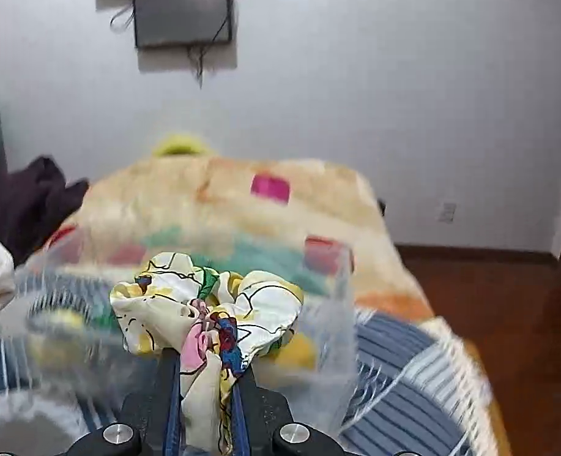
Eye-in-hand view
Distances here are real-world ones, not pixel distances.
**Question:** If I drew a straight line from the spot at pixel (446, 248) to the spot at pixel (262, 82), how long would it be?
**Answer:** 1.20 m.

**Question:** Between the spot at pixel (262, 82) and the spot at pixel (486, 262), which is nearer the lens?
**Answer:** The spot at pixel (262, 82).

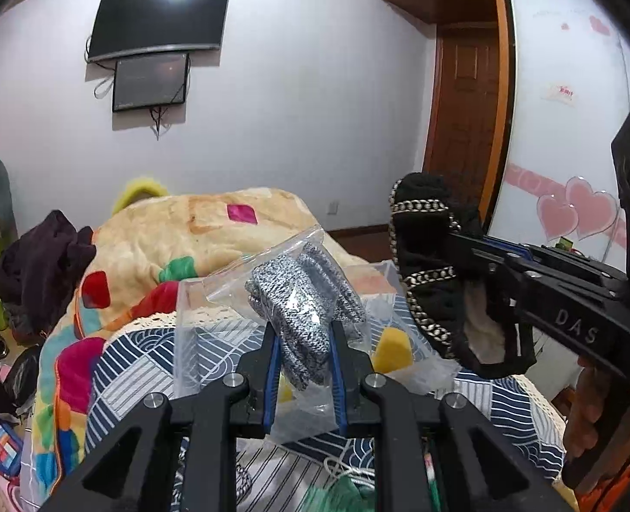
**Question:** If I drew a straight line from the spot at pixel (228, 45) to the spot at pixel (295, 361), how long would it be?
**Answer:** 1.59 m.

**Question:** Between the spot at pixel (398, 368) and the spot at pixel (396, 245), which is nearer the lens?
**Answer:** The spot at pixel (396, 245).

